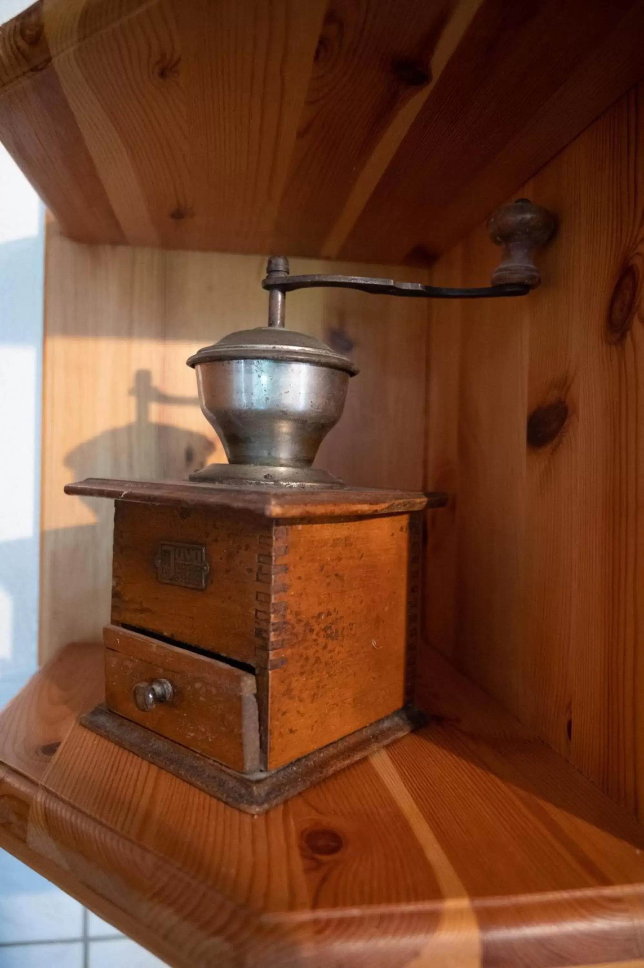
distance from camera to the metal crank handle located at 506,280: 35.8 centimetres
sensor-to-point 348,464 distance: 51.9 centimetres
the metal grinder lid located at 273,349 ↔ the metal crank handle located at 506,280 distance: 12.3 centimetres
larger camera distance the metal grinder lid located at 273,349 or point 62,524: point 62,524
camera-to-point 597,624 distance: 31.5 centimetres
